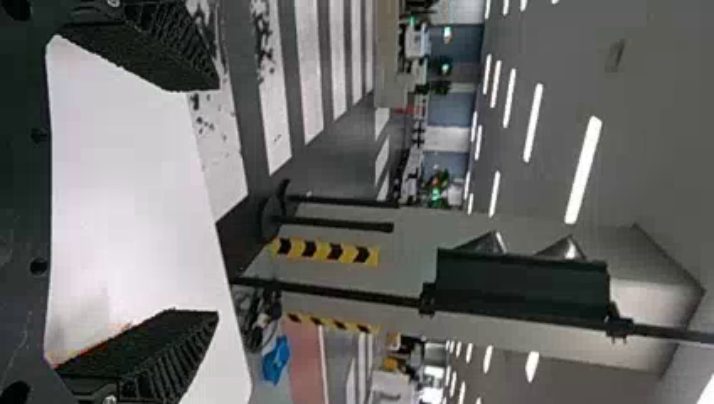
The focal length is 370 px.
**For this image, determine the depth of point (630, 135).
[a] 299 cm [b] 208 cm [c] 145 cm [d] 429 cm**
[a]

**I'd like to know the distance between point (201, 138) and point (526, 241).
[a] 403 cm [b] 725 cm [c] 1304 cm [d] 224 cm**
[d]

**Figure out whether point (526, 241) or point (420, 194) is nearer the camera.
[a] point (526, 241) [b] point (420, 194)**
[a]

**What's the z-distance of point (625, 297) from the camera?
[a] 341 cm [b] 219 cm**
[b]

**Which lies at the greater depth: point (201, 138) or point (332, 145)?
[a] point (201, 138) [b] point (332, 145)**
[b]

